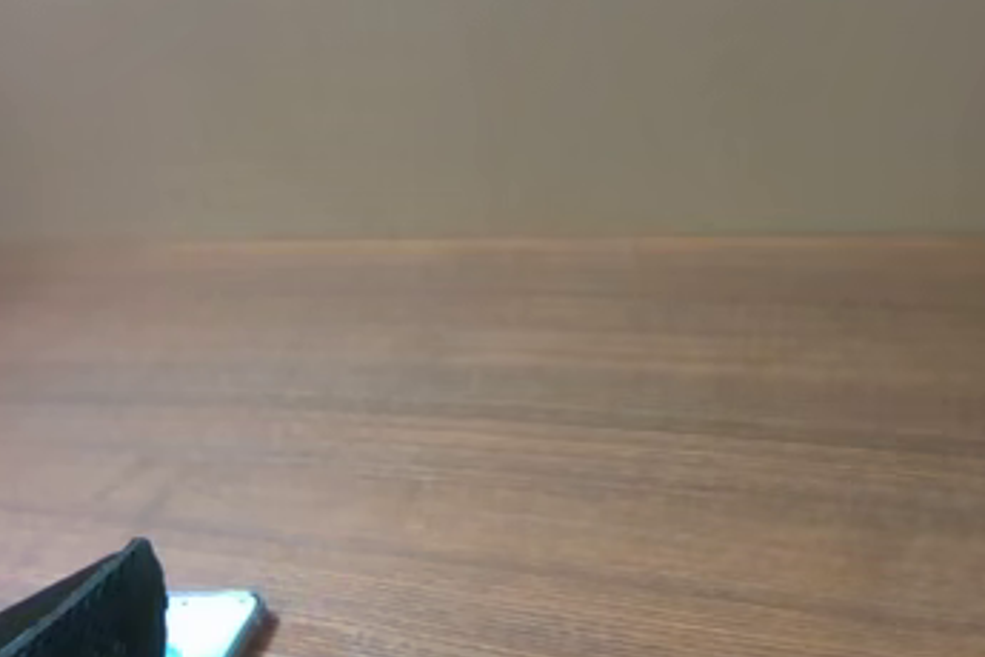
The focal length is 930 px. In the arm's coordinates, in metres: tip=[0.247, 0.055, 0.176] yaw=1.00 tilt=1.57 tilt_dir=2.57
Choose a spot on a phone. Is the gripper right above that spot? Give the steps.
Phone: at (212, 618)
Spot straight below the gripper: below the image
Gap right in the image ~ -0.183 m
Gap up in the image ~ 0.194 m
Image right, in the arm's axes = (cos(yaw), sin(yaw)) = (cos(1.00), sin(1.00)) = (0.540, 0.841)
Image up, in the arm's axes = (-sin(yaw), cos(yaw)) = (-0.841, 0.540)
Move = gap right * image right + gap up * image up = -0.183 * (0.540, 0.841) + 0.194 * (-0.841, 0.540) = (-0.262, -0.049) m
Goal = tip + move = (0.247, 0.055) + (-0.262, -0.049) = (-0.015, 0.006) m
Distance to move = sqrt((-0.262)**2 + (-0.049)**2) = 0.267 m
Lined up (within 0.02 m)? 0.267 >= 0.02, so no
